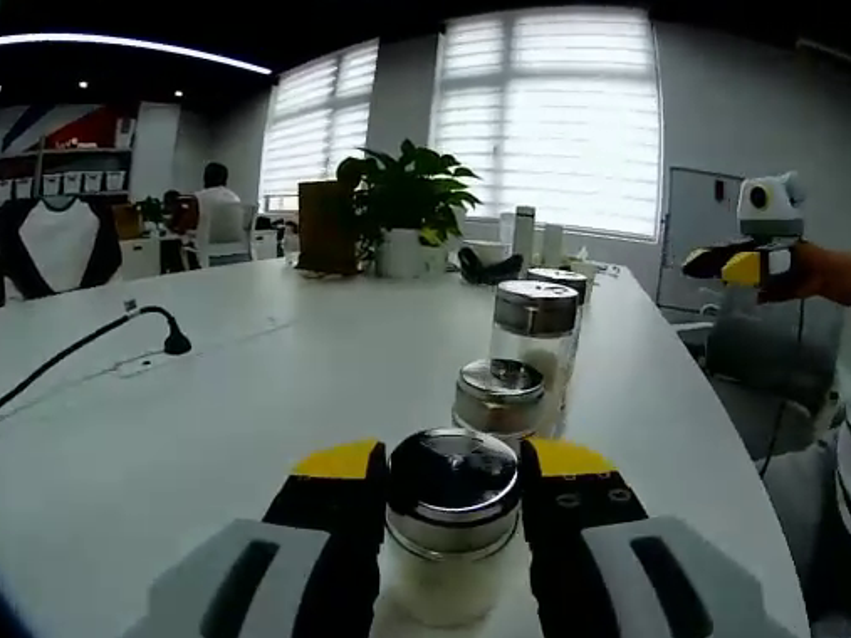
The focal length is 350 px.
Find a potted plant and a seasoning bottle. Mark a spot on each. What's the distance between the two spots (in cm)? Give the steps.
Potted plant: at (408, 195), depth ≈ 87.6 cm
Seasoning bottle: at (499, 392), depth ≈ 15.2 cm
Difference in the image plane ≈ 31.5 cm
Depth difference = 87.6 − 15.2 = 72.4 cm
Straight-line distance = √(difference in the image plane² + depth difference²) = √(31.5² + 72.4²) = 79.0 cm
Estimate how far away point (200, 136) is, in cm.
379.8
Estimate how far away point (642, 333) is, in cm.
54.9
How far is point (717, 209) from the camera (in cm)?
156.7
